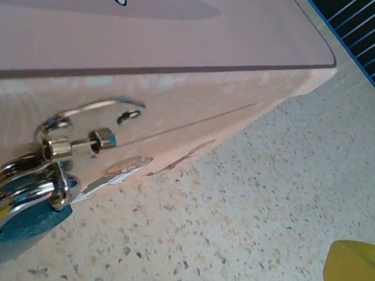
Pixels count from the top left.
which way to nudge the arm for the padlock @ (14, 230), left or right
left

